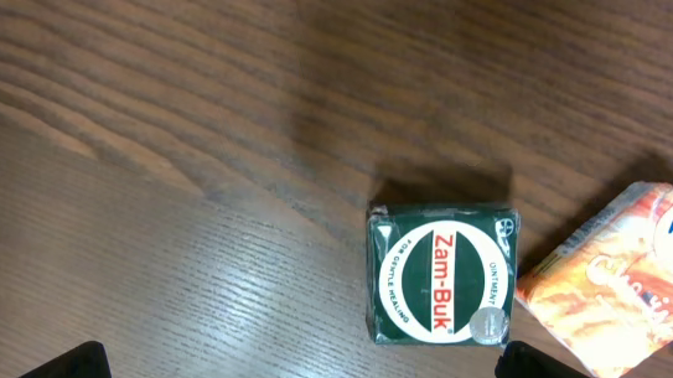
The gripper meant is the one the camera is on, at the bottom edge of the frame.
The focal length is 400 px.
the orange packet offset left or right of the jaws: 129 millimeters right
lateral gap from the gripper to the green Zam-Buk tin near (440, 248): 61 millimeters right
